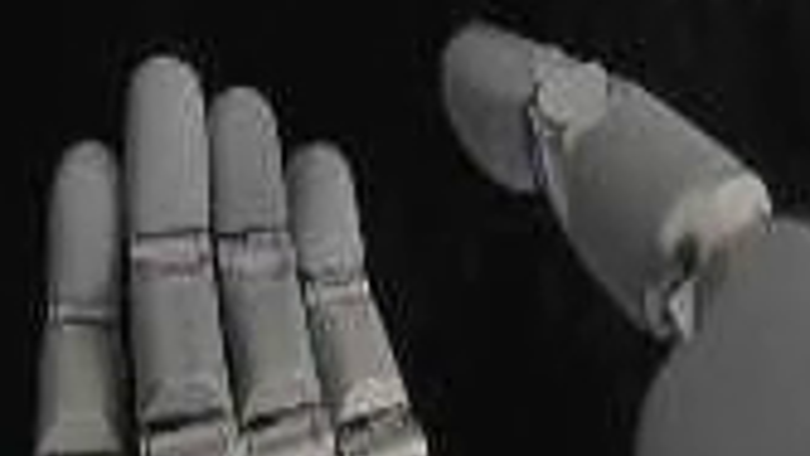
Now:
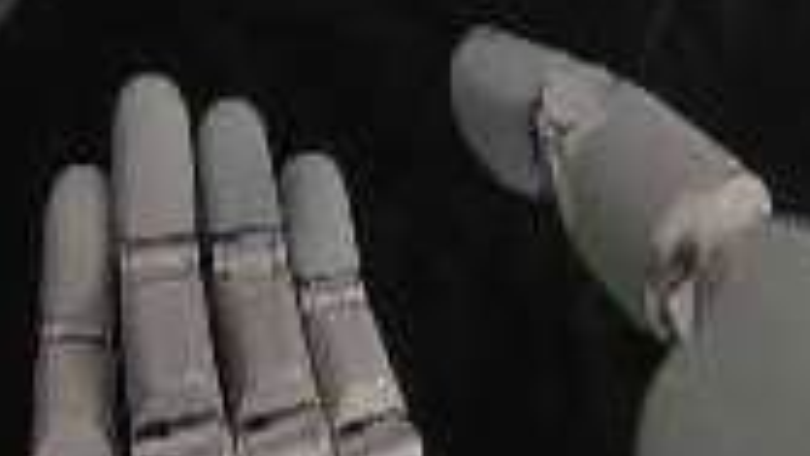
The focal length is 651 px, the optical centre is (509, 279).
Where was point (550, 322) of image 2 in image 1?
[561, 260]
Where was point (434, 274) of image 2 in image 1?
[445, 202]
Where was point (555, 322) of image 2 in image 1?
[566, 260]
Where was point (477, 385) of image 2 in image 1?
[484, 318]
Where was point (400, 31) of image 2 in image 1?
out of view
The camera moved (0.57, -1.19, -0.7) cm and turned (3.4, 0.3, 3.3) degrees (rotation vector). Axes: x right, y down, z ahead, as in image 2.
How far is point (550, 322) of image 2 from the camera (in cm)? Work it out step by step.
Same point in image 1: (561, 260)
Lens distortion: too large to triangulate
Depth by eye ≈ 53.9 cm
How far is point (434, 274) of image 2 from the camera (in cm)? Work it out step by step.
Same point in image 1: (445, 202)
Lens distortion: too large to triangulate
Depth by eye ≈ 51.5 cm
